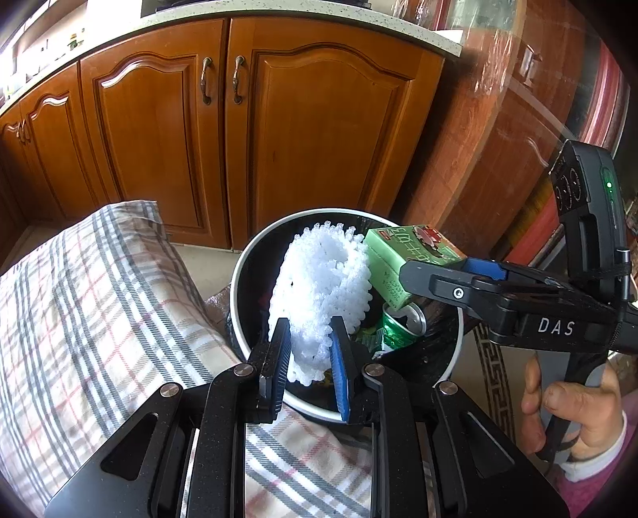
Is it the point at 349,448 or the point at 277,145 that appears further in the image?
the point at 277,145

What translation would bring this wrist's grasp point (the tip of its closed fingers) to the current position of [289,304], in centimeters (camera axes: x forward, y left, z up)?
(-1.7, 0.8, 1.5)

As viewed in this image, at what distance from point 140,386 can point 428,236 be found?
0.814 feet

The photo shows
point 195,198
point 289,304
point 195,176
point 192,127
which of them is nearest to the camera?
point 289,304

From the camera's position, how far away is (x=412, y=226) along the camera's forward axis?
179mm

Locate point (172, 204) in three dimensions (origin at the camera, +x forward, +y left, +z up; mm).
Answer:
(646, 402, 172)

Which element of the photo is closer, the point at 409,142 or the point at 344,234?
the point at 344,234

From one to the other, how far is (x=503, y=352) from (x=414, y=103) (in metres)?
0.96

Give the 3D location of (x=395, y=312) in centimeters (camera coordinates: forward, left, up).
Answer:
(23.5, -9.0, -5.2)

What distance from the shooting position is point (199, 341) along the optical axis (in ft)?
0.52

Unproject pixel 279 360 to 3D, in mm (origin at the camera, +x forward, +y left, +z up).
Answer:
(85, 10, -36)

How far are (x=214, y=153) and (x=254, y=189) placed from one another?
5.74 inches

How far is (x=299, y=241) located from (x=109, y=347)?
0.18 meters

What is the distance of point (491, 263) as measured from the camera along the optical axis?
0.513 feet

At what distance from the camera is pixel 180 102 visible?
0.42m

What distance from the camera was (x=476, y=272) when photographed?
6.61 inches

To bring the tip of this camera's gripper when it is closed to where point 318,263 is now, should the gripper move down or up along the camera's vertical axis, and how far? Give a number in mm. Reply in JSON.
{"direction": "up", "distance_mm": 34}

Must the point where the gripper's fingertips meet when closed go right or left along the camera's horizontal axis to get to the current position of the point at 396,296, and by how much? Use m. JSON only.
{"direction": "right", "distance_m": 0.056}

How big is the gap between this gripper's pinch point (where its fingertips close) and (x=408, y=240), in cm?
9.1

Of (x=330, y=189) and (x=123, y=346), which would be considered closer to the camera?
(x=123, y=346)

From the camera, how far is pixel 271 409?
0.07 meters

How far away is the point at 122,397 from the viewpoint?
124mm

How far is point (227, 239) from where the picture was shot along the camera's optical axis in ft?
2.48

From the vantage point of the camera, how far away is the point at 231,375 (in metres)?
0.07

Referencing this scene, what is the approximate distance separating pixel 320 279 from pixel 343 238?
3.8cm

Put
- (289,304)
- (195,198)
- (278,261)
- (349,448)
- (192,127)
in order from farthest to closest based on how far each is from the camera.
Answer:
1. (195,198)
2. (192,127)
3. (278,261)
4. (349,448)
5. (289,304)

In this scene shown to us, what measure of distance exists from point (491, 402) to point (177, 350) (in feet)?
3.15
